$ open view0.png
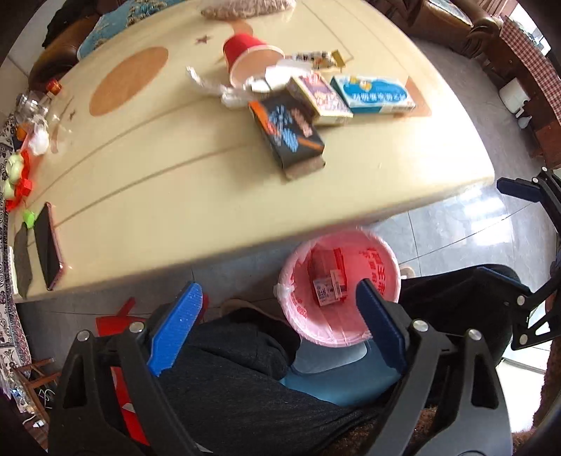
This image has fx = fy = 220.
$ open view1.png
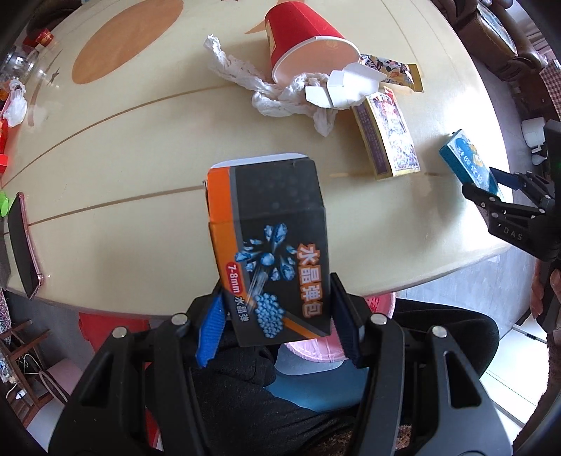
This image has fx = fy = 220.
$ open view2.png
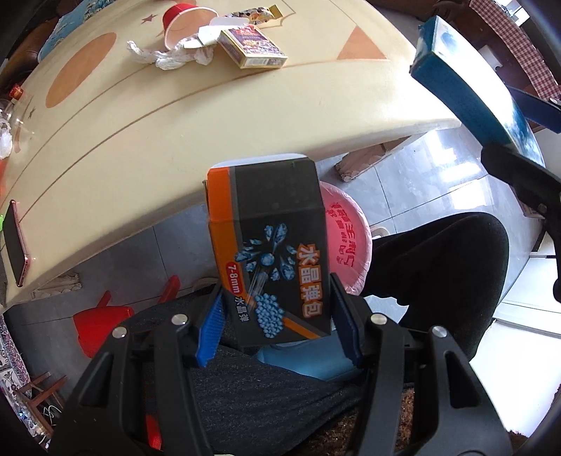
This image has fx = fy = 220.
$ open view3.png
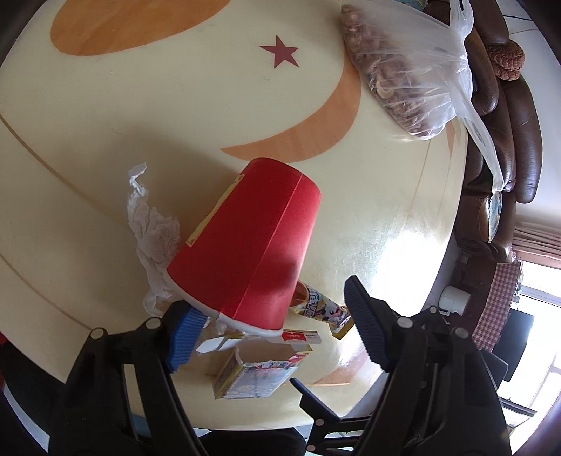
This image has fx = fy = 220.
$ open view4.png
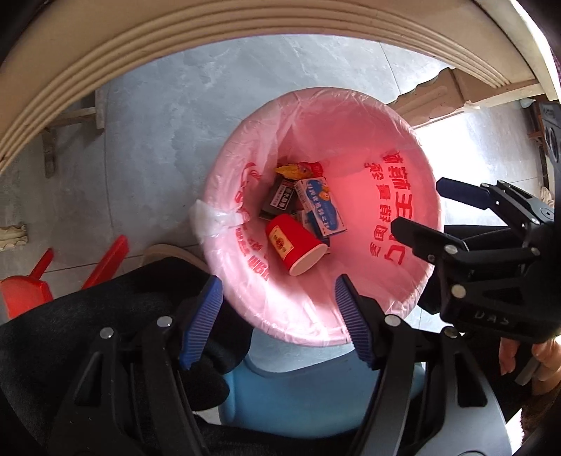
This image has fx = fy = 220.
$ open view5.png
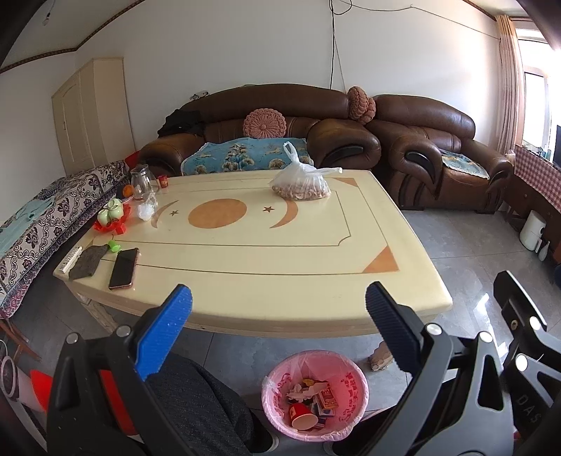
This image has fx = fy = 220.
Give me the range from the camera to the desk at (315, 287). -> 17.4 inches
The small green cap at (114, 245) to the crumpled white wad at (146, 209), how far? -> 7.4 inches
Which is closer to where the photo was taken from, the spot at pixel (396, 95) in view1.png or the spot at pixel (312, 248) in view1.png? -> the spot at pixel (312, 248) in view1.png
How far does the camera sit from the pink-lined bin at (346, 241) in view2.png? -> 19.3 inches
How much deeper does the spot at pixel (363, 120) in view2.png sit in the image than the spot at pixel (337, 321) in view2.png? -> 4.9 inches
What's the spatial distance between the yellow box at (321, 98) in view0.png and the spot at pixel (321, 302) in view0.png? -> 21.9 inches
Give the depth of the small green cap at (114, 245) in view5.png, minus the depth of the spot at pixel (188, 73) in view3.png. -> 17.2 inches
